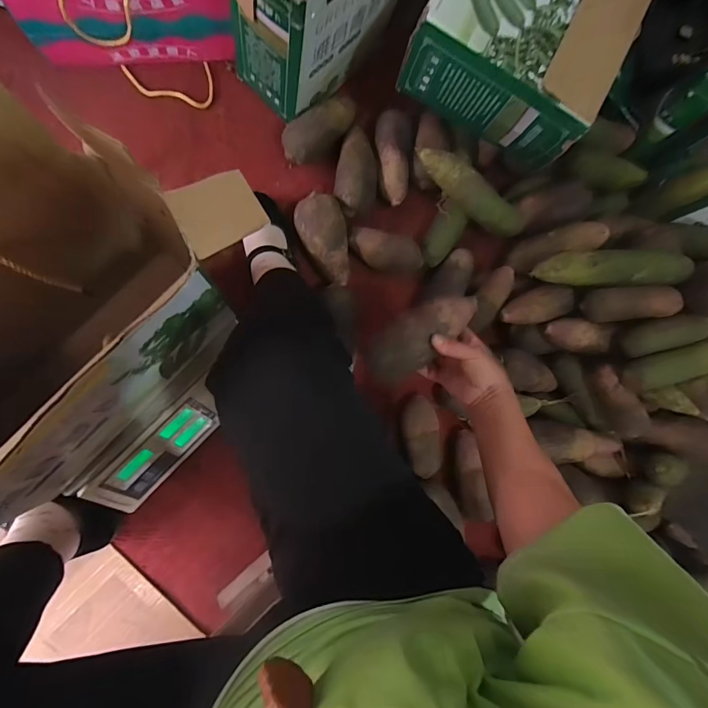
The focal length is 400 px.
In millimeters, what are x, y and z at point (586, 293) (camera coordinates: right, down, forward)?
(405, -106, 691)

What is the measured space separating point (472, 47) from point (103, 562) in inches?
37.05

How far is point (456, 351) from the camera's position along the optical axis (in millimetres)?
498

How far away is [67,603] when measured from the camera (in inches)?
24.72

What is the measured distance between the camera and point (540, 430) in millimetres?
757

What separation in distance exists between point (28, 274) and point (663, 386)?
92.2 cm

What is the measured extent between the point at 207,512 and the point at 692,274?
0.882 m

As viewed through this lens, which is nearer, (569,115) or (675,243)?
(569,115)

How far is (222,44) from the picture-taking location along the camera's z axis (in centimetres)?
69.0

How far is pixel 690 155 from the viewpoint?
2.260 ft

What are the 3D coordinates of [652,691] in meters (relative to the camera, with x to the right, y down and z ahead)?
(0.129, 0.146, 0.171)

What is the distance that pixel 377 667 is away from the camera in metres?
0.218

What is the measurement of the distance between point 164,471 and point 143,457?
0.162ft

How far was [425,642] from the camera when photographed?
22.8cm

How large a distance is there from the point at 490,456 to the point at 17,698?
64.8 cm

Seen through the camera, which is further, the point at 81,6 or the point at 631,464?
the point at 631,464

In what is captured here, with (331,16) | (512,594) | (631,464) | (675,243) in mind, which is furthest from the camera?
(631,464)

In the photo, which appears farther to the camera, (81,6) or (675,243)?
(675,243)

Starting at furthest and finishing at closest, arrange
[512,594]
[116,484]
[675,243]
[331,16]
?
[675,243] → [116,484] → [331,16] → [512,594]

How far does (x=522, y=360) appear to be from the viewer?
28.26 inches

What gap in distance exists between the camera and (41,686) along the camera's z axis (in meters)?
0.506

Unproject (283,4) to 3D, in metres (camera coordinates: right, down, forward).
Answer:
(-0.087, -0.431, 0.490)

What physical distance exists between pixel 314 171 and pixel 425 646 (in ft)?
2.359
